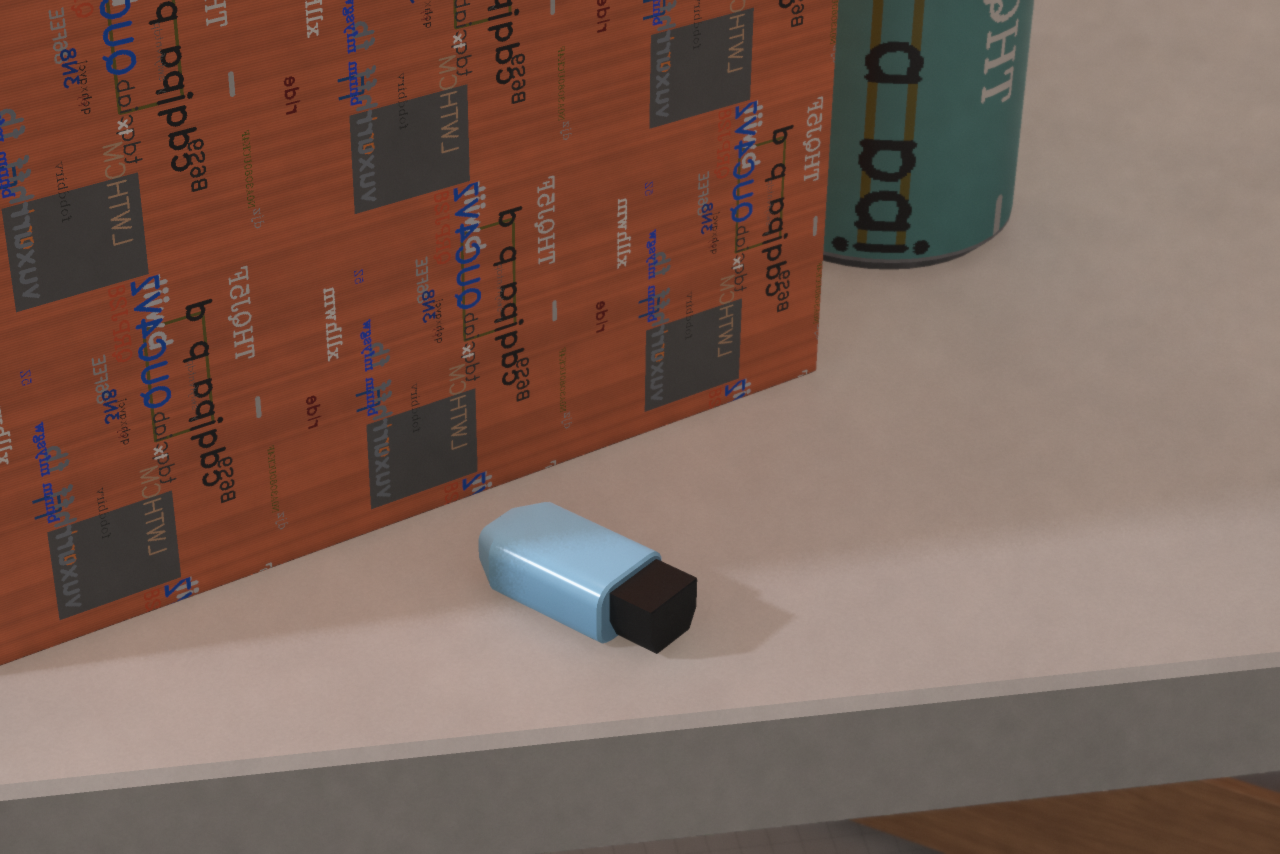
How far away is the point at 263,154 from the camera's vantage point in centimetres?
44.0

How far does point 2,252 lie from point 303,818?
113 mm

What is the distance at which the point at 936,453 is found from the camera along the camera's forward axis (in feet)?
1.720

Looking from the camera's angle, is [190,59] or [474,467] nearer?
[190,59]

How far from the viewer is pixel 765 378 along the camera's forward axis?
0.542 meters

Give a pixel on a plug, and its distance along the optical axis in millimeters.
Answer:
[587,576], 463 millimeters

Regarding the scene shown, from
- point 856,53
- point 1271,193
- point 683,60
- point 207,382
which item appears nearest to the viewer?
point 207,382

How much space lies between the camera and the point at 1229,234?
609 millimetres

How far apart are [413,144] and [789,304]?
0.362 ft

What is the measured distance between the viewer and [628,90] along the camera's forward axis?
0.482 m

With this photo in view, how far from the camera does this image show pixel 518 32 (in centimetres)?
46.0

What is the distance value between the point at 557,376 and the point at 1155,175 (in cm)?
20.4

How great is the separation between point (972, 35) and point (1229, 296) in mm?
89

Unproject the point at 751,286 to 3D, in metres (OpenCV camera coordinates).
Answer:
(0.024, -0.030, 0.527)

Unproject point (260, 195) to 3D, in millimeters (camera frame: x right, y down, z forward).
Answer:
(-68, -41, 444)

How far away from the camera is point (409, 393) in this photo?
485mm

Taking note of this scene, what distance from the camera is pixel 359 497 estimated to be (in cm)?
49.0

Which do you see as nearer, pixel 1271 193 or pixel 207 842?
pixel 207 842
